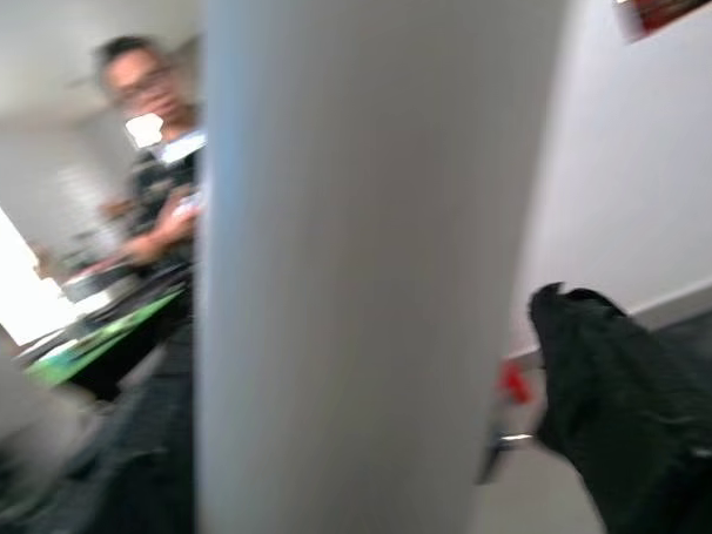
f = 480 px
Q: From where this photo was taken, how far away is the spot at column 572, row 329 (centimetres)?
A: 8.2 centimetres
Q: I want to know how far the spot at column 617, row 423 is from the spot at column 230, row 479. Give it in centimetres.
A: 5.3 centimetres
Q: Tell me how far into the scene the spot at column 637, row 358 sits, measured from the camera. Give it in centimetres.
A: 7.0 centimetres
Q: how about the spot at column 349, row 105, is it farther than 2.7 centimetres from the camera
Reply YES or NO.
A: YES
